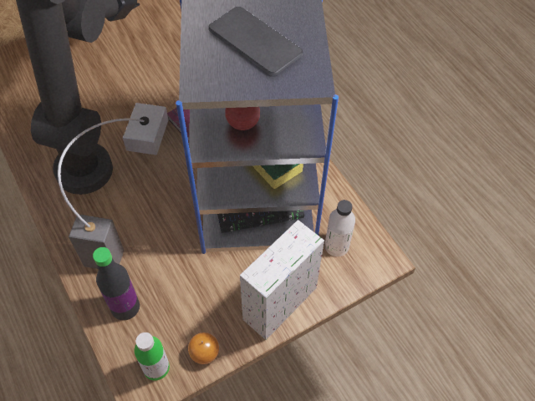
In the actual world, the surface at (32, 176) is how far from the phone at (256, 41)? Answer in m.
0.73 metres
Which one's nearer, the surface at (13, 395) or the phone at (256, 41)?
the phone at (256, 41)
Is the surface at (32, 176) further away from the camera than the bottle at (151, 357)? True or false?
true
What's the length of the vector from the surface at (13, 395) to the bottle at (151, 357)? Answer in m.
1.16 metres
